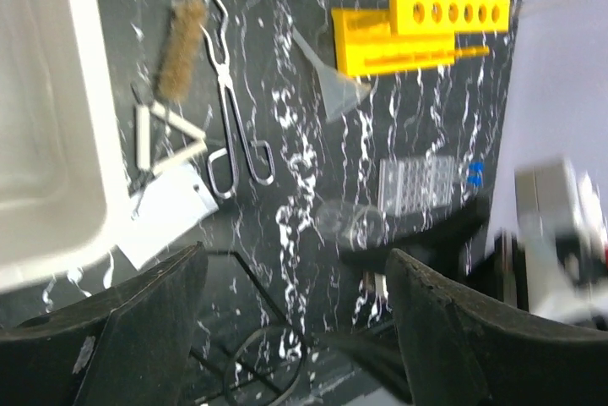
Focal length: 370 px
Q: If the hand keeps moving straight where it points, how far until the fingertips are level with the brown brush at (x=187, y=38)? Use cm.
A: Around 23.0 cm.
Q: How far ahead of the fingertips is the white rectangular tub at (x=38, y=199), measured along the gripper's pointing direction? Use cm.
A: Around 9.9 cm.
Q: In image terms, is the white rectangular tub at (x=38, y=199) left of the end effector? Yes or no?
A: Yes.
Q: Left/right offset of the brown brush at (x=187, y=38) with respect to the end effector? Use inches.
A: 3.7 in left.
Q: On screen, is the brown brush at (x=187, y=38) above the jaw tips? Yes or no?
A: Yes.
